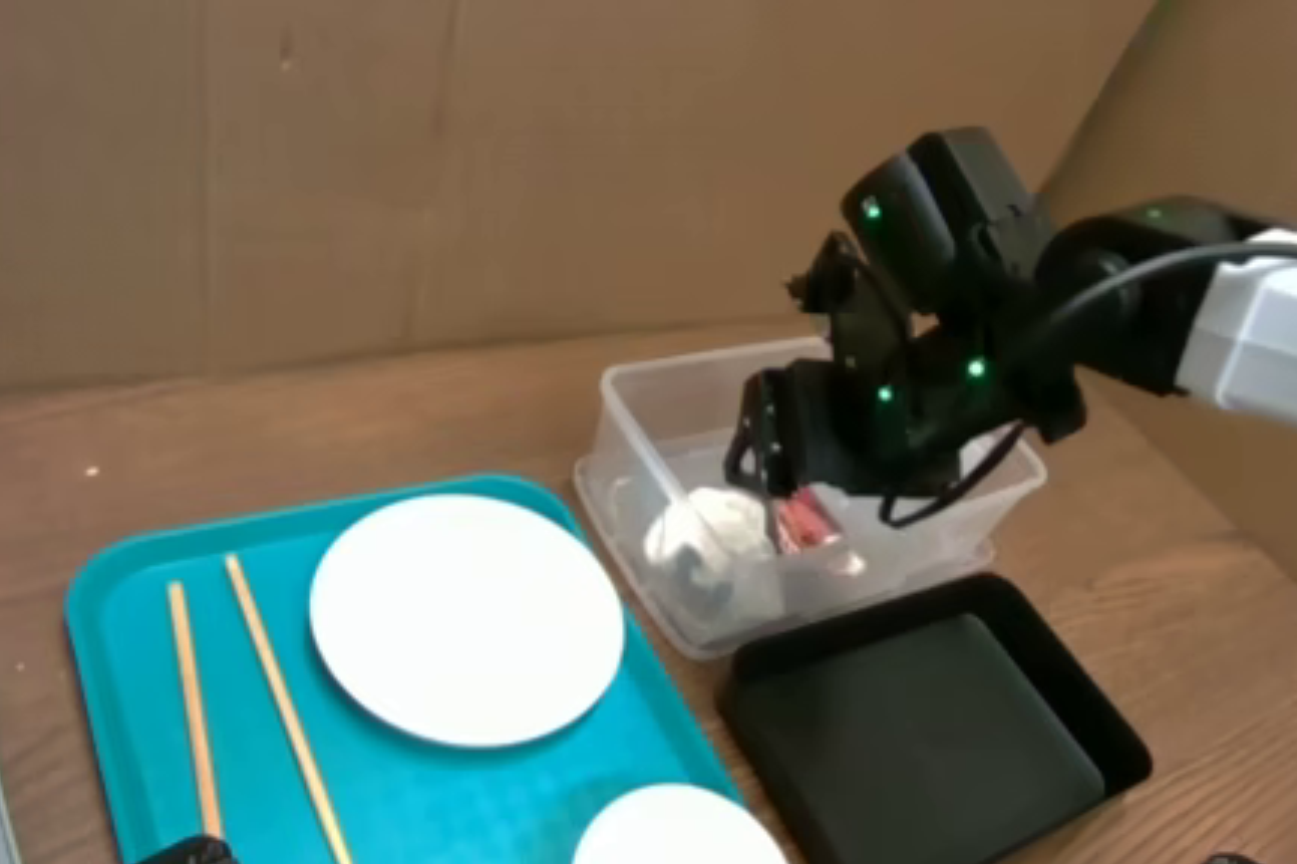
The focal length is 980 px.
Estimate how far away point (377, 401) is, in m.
0.718
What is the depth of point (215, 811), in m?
0.485
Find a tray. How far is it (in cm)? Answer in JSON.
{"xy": [461, 817], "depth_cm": 52.8}
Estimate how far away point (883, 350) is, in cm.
48.1
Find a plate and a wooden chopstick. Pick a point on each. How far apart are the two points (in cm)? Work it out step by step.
Plate: pixel (467, 621), depth ~ 60.7 cm
Wooden chopstick: pixel (236, 570), depth ~ 58.0 cm
Gap across the image ~ 13.6 cm
Depth gap = 60.7 - 58.0 = 2.7 cm
Total distance = sqrt(gap across the image**2 + depth gap**2) = sqrt(13.6**2 + 2.7**2) = 13.9 cm
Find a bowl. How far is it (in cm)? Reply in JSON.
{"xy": [675, 859], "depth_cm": 52.7}
